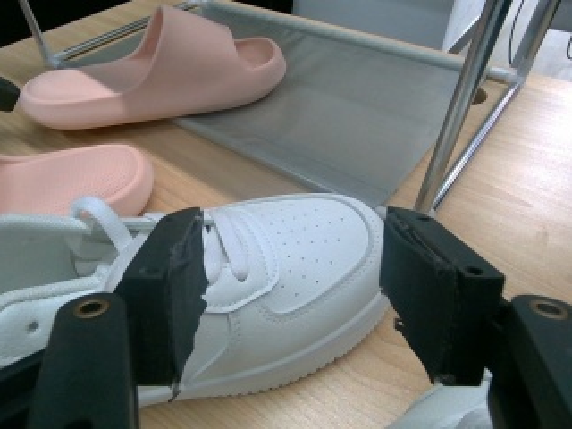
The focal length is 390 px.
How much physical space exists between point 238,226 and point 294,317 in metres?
0.05

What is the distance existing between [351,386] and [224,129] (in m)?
0.25

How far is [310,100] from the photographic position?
396 millimetres

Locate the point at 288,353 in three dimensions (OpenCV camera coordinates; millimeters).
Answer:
(1, 65, 183)

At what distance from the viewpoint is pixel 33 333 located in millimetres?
122

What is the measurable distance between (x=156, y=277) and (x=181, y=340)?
0.01 metres

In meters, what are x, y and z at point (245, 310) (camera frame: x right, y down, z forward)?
(-0.017, 0.041, 0.165)

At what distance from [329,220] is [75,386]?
16.7cm

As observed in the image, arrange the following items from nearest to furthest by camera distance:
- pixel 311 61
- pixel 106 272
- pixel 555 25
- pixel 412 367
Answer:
pixel 106 272
pixel 412 367
pixel 311 61
pixel 555 25

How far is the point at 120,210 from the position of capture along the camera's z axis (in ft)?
0.87

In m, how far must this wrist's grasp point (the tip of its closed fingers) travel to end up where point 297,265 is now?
0.07

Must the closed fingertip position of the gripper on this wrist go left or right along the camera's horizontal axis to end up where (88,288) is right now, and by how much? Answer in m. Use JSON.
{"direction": "left", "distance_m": 0.067}

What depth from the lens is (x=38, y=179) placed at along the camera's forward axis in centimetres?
27.5

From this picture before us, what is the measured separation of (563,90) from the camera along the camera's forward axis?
407 millimetres

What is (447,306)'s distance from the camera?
7.5 cm

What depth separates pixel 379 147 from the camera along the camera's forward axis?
0.34m

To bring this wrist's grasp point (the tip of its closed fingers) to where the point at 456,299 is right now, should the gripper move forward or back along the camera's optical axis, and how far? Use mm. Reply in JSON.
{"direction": "back", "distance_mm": 40}

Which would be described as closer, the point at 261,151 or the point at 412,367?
the point at 412,367

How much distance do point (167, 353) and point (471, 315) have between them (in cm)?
5.7

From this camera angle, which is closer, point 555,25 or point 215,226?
point 215,226

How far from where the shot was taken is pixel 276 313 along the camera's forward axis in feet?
0.56

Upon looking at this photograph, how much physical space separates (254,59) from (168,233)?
36.2cm

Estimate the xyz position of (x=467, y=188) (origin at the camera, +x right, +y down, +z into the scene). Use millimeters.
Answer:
(140, -20, 310)

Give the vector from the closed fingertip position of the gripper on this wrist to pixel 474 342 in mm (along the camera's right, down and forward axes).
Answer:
(34, 17, -38)

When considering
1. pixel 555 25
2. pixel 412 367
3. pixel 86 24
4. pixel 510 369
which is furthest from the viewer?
pixel 555 25

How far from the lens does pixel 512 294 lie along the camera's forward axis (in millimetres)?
246

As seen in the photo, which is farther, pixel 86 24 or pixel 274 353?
pixel 86 24
